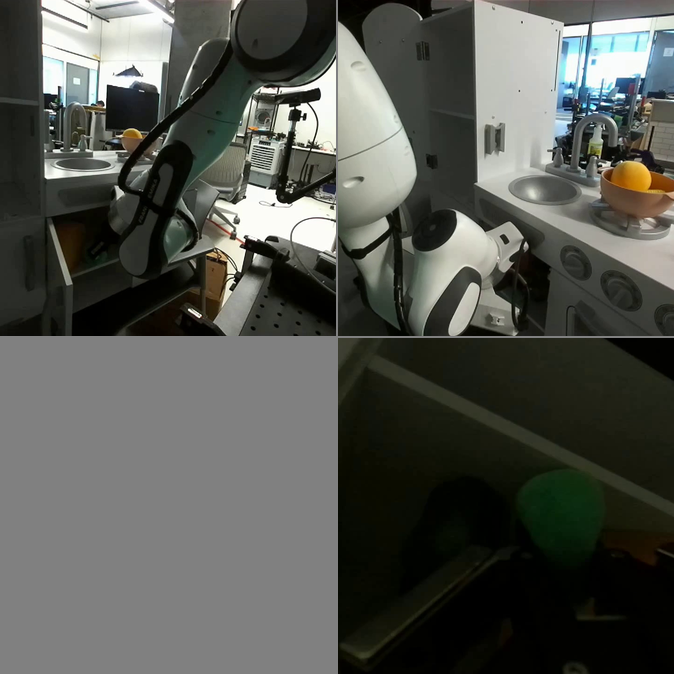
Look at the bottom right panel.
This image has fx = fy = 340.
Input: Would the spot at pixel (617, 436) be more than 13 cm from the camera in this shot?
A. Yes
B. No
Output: A. Yes
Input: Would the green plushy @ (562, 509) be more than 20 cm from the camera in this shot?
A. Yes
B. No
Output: B. No
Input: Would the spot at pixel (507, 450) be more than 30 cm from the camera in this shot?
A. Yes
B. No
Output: B. No
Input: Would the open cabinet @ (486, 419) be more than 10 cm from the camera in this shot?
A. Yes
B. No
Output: A. Yes
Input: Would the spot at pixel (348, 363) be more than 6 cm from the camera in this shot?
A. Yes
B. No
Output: A. Yes
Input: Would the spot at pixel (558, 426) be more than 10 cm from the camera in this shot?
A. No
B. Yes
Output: B. Yes
